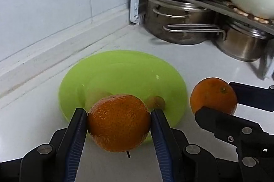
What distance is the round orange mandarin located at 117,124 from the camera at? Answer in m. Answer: approx. 0.104 m
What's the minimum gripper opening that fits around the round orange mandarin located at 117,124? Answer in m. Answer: approx. 0.037 m
